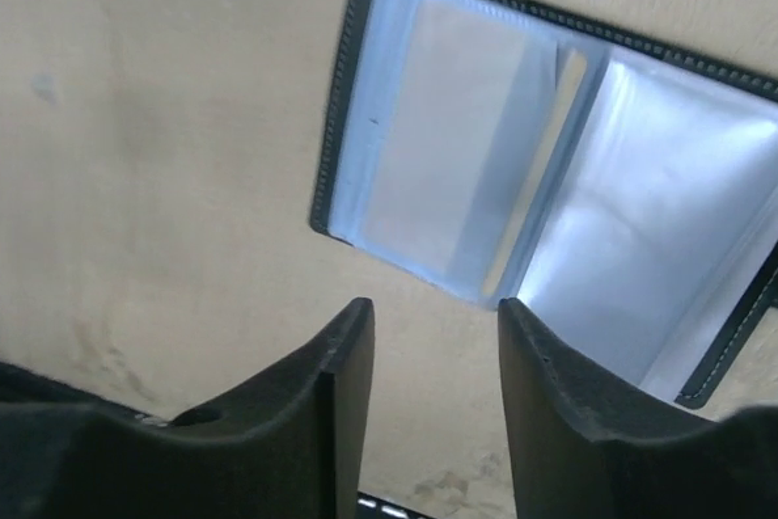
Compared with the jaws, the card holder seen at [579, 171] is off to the right.
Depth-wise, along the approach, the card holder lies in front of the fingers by 47 millimeters.
